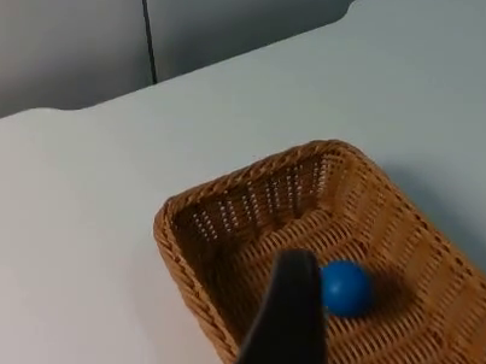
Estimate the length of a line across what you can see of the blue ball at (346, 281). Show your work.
Physical span ≈ 4.1 cm
Opposite edges: (346, 260), (346, 316)
Span in pixels = 316 − 260 = 56 px
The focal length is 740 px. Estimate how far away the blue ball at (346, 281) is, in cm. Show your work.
Depth = focal length × physical span / span in pixels = 740 × 4.1 / 56 = 54.2 cm
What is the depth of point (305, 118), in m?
0.777
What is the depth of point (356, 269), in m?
0.576
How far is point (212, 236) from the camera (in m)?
0.622
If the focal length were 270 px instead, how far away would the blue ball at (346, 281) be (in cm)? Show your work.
Depth = focal length × physical span / span in pixels = 270 × 4.1 / 56 = 19.8 cm
